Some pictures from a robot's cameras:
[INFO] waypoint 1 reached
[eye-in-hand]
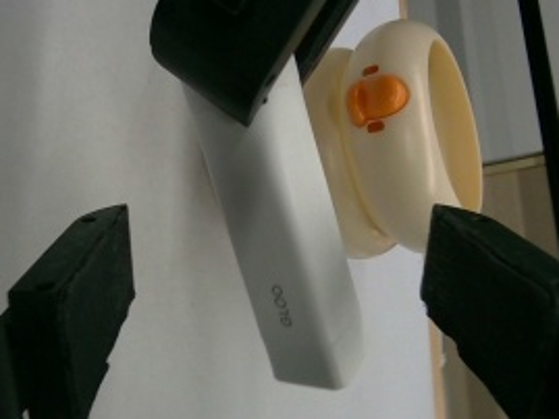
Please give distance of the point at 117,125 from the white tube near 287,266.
Roughly 0.11 m.
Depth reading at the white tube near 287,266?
The camera is 0.10 m from the white tube near 287,266.
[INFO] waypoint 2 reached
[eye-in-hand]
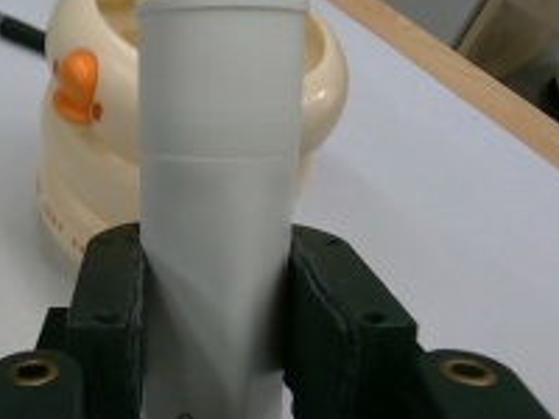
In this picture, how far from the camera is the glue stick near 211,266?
Around 0.09 m.
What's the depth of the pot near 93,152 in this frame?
I'd say 0.19 m.
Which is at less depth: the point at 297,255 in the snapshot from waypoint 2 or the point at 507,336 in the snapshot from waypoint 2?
Pretty sure it's the point at 297,255 in the snapshot from waypoint 2.
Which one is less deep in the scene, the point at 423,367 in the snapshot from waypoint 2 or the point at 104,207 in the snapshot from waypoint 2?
The point at 423,367 in the snapshot from waypoint 2 sits closer.
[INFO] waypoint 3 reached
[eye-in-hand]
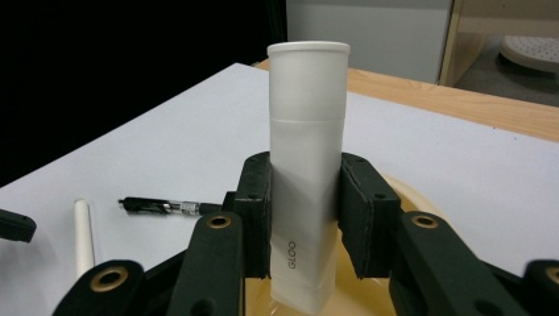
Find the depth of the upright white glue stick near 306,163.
About 0.09 m from the camera.
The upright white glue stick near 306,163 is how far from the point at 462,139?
Estimated: 0.25 m.
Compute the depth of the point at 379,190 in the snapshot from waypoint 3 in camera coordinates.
I'd say 0.08 m.
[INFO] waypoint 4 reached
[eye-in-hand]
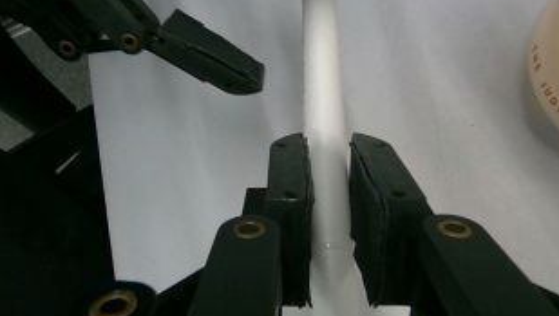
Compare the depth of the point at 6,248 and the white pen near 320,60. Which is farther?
The point at 6,248 is further away.
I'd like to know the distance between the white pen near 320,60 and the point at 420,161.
It comes to 0.08 m.
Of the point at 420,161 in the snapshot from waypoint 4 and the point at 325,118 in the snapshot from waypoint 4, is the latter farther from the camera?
No
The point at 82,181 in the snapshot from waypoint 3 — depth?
That's 0.33 m.
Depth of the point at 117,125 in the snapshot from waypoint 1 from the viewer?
0.17 m, roughly.
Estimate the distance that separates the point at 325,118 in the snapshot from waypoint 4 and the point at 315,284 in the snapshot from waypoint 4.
Straight line: 0.04 m.
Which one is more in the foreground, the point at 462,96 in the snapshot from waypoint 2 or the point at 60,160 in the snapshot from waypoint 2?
That's the point at 60,160 in the snapshot from waypoint 2.
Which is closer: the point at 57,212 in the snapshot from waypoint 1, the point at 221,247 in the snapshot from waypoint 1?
The point at 57,212 in the snapshot from waypoint 1, I think.
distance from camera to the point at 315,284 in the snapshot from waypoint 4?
0.08 m from the camera.
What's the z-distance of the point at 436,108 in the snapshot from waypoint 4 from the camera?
Its depth is about 0.18 m.
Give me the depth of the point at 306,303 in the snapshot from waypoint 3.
The point at 306,303 in the snapshot from waypoint 3 sits about 0.09 m away.
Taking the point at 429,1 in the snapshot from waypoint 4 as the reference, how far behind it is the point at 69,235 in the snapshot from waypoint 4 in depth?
About 0.05 m further away.
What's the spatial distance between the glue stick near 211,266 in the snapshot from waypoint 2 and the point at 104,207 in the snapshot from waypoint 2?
Approximately 0.12 m.
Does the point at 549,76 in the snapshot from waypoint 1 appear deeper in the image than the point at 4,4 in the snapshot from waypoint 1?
Yes
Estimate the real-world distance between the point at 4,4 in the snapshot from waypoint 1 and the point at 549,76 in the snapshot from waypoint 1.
Around 1.44 m, point to point.
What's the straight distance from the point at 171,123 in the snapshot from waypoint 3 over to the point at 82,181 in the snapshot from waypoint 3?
0.13 m or so.
